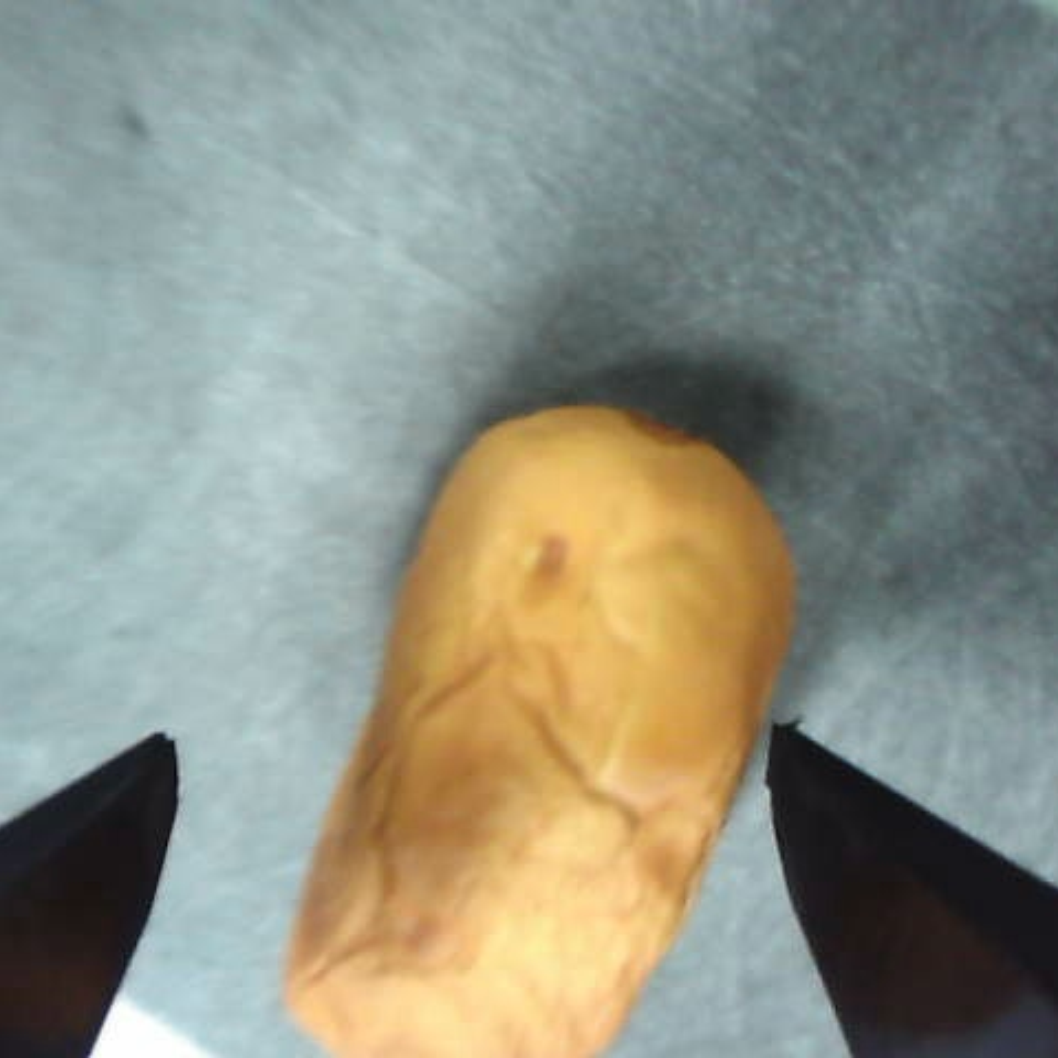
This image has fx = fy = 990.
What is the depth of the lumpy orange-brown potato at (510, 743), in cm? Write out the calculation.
Physical span ~ 4.2 cm
Endpoints: (378, 699), (723, 814)
Span in the image = sqrt((723 - 378)**2 + (814 - 699)**2) = 364 px
Distance = focal length * physical span / span in the image = 990 * 4.2 / 364 = 11.4 cm
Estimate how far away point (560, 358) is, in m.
0.146
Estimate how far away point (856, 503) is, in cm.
14.3
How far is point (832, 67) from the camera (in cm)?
13.0
